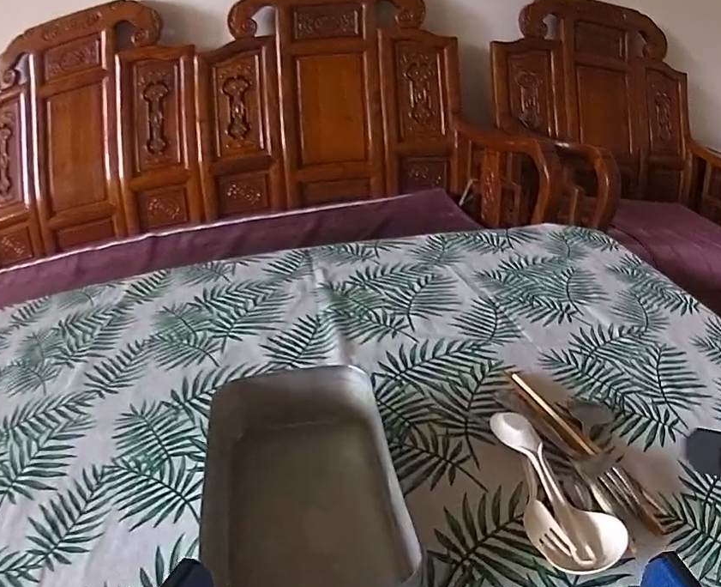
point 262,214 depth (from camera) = 1377 mm
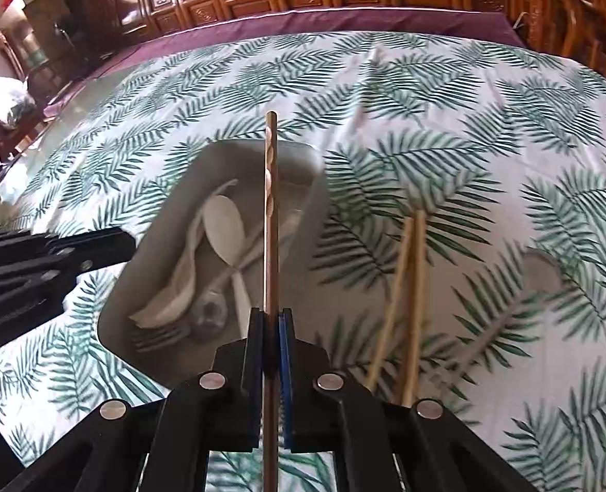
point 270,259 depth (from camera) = 132 mm
